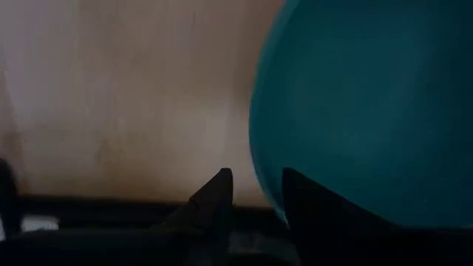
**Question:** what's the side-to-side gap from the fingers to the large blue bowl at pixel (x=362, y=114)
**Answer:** right 6.7 cm

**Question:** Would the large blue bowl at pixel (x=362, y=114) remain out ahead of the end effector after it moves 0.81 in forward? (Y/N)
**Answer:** Y

